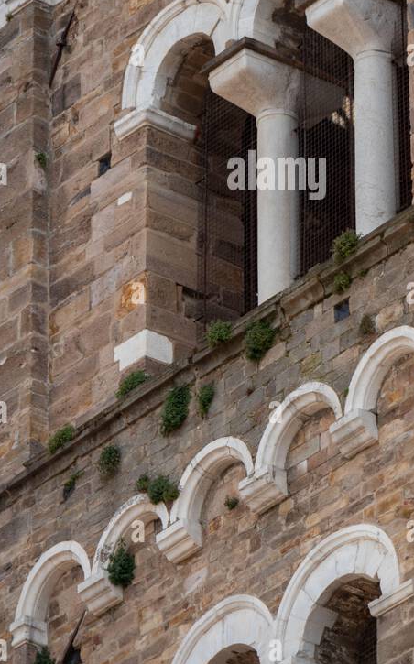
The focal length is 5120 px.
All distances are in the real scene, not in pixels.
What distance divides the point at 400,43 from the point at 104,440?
12.1 ft

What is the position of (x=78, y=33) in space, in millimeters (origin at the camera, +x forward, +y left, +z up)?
(40506, 1019, 2362)

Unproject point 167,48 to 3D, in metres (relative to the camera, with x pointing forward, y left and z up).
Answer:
(39.25, 0.31, 2.17)

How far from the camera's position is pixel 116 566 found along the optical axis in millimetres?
37122

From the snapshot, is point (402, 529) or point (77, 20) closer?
point (402, 529)

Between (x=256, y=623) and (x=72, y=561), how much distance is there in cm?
262

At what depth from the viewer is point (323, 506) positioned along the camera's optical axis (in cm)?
3534

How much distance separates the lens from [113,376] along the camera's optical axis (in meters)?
38.3

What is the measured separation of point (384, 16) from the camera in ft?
122

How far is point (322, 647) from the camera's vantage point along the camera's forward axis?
115ft

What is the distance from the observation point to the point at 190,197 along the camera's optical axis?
1539 inches

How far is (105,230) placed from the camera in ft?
128

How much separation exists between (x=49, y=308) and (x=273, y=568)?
4666mm

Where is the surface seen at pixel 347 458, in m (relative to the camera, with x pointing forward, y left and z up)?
(35.30, -0.97, -0.87)

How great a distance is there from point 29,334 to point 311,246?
2528 mm

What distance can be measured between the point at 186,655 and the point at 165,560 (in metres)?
0.92

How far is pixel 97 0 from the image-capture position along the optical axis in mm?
40374

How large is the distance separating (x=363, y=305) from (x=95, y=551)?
125 inches

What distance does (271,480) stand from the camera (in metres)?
35.8
